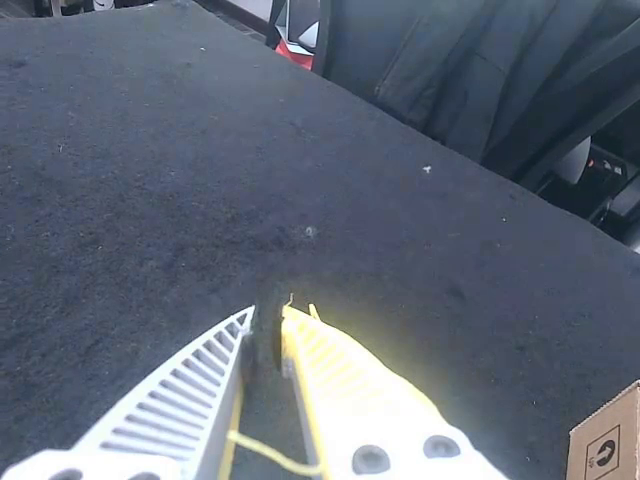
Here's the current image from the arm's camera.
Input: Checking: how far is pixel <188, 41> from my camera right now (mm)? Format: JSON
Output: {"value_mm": 396}
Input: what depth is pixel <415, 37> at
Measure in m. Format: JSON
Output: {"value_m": 0.464}
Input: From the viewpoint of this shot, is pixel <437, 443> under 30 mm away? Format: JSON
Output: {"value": false}
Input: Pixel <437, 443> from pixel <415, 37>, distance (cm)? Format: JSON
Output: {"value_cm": 46.0}
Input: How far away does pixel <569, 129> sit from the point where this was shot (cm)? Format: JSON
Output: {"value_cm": 56.6}
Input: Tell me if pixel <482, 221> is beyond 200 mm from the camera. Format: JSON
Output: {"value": true}
